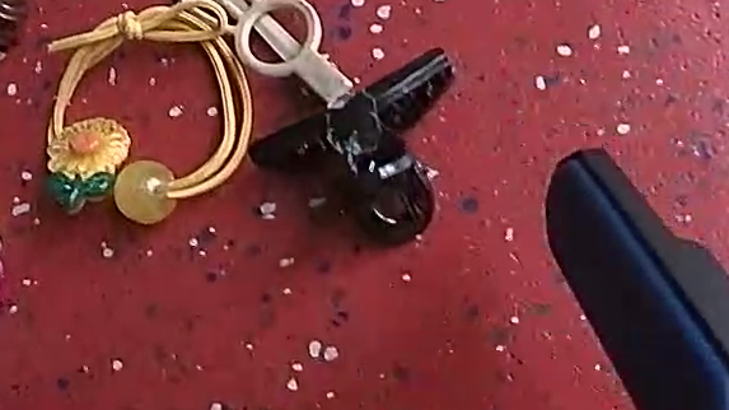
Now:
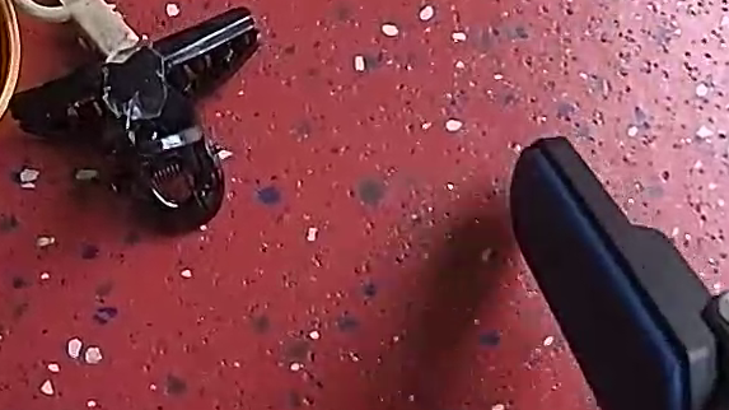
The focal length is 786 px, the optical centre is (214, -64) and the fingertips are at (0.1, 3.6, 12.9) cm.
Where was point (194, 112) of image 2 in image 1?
[404, 141]
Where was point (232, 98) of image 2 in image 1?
[435, 125]
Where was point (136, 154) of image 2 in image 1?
[359, 183]
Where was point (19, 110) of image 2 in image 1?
[256, 154]
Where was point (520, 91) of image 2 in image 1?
[679, 92]
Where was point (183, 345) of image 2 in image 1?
[406, 338]
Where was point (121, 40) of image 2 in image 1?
[338, 87]
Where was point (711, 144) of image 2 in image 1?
out of view
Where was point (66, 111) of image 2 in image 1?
[296, 151]
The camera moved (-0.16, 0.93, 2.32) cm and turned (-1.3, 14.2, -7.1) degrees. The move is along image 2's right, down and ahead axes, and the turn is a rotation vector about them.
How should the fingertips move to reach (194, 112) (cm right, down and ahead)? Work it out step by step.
Same point in image 1: (404, 141)
Lens distortion: too large to triangulate
Depth by eye ≈ 11.6 cm
Right of the camera = (x - centre x) × depth / focal length = (194 - 214) × 11.6 / 786 = -0.3 cm
Down from the camera = (y - centre y) × depth / focal length = (112 - (-64)) × 11.6 / 786 = 2.6 cm
From the fingertips = (right, down, depth) - fingertips = (-0.3, 2.6, 11.6) - (0.1, 3.6, 12.9) = (-0.4, -1.0, -1.3) cm
Between the fingers? maybe
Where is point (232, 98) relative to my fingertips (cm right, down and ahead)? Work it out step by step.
Same point in image 1: (435, 125)
Lens distortion: too large to triangulate
Depth by eye ≈ 13.4 cm
Right of the camera = (x - centre x) × depth / focal length = (232 - 214) × 13.4 / 786 = 0.3 cm
Down from the camera = (y - centre y) × depth / focal length = (98 - (-64)) × 13.4 / 786 = 2.8 cm
From the fingertips = (right, down, depth) - fingertips = (0.3, 2.8, 13.4) - (0.1, 3.6, 12.9) = (0.2, -0.8, 0.5) cm
Between the fingers? maybe
